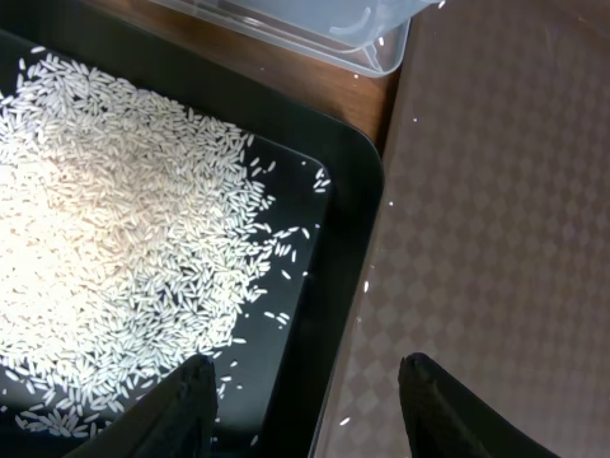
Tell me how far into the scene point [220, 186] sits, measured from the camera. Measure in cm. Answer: roughly 21.7 cm
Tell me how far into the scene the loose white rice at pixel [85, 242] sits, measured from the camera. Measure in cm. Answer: roughly 19.2 cm
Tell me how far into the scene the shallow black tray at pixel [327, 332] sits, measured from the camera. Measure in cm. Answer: roughly 21.1 cm
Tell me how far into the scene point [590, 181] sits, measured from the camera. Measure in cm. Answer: roughly 32.3 cm
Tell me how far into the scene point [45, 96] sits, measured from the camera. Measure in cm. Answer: roughly 18.8 cm
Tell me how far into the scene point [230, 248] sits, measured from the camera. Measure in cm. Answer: roughly 21.9 cm
